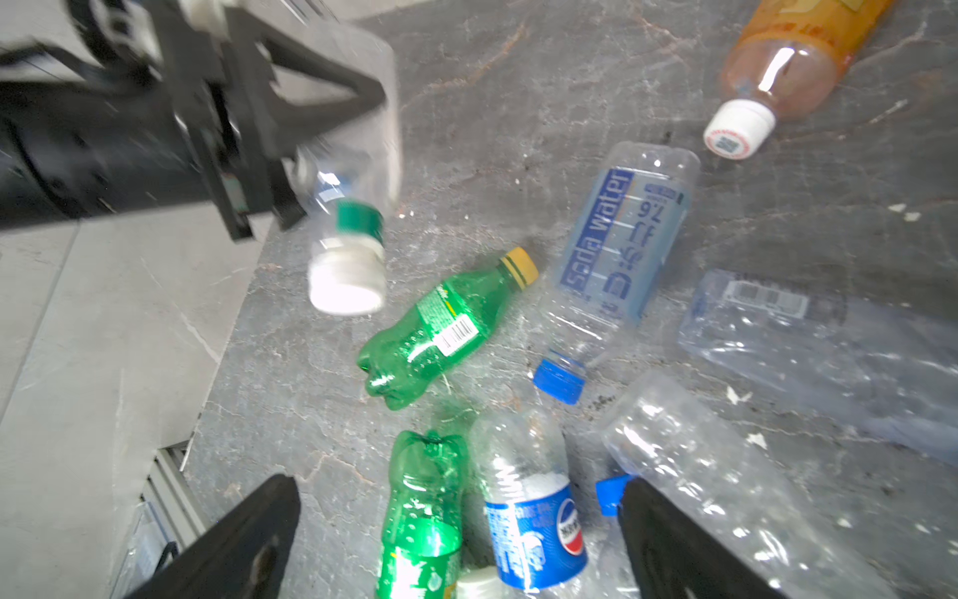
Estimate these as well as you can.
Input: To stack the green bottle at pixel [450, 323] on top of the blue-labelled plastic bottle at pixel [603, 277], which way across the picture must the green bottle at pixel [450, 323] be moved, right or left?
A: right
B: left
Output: A
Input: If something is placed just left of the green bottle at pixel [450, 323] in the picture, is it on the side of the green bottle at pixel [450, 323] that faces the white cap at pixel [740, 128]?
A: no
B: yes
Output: A
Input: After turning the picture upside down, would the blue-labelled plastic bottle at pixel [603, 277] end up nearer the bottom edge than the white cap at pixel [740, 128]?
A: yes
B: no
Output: B
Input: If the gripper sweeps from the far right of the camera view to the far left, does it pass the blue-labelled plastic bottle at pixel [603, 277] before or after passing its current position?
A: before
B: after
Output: A
